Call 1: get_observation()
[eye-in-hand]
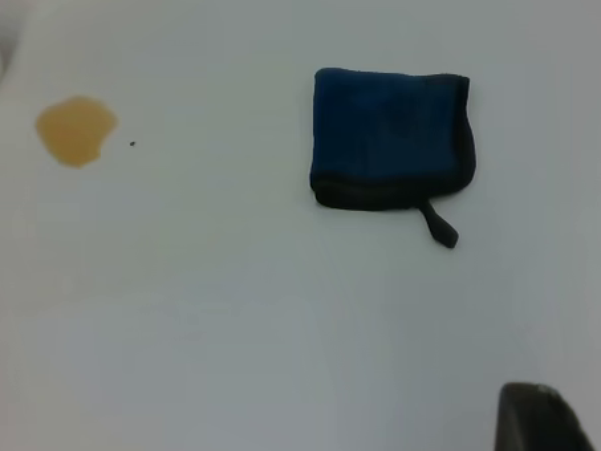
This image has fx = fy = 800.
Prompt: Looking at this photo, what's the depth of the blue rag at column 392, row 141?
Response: ~569 mm

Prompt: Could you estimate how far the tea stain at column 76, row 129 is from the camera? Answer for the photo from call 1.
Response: ~611 mm

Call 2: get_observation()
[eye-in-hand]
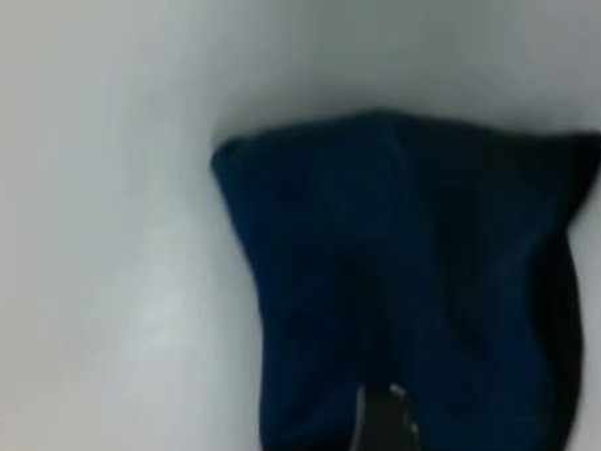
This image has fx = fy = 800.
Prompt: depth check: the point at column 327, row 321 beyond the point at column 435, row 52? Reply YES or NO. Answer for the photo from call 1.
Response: NO

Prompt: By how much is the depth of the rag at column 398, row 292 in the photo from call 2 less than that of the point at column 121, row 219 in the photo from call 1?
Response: 342 mm

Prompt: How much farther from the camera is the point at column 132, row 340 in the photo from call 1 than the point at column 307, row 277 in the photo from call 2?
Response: 296 mm

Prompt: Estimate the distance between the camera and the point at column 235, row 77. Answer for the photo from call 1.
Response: ~632 mm

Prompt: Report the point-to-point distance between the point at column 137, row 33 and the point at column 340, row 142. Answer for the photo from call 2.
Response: ~59 mm

